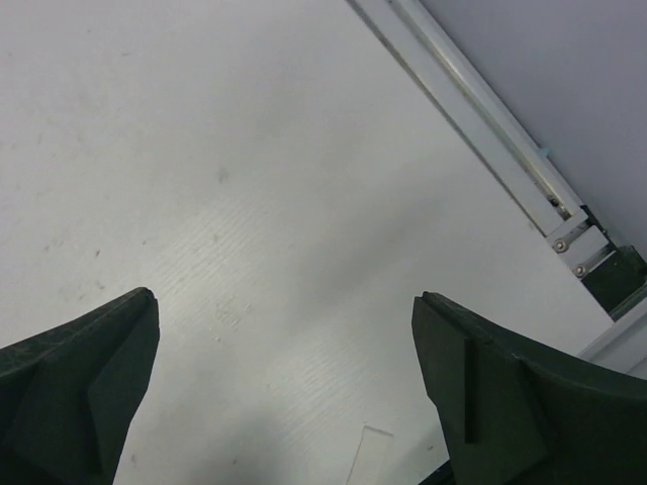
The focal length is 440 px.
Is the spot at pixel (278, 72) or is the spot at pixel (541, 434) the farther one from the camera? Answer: The spot at pixel (278, 72).
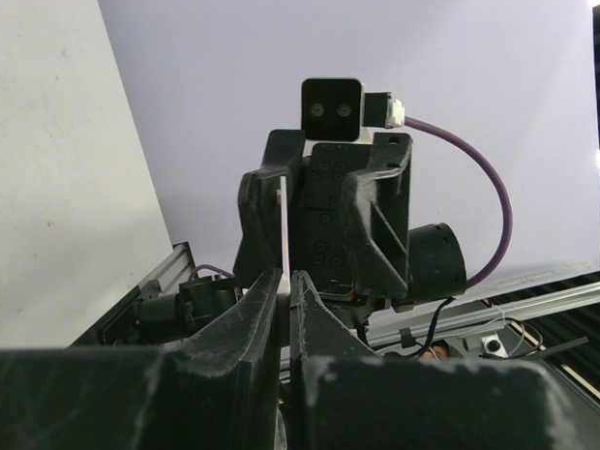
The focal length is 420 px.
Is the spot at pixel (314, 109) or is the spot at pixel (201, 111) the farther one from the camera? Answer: The spot at pixel (201, 111).
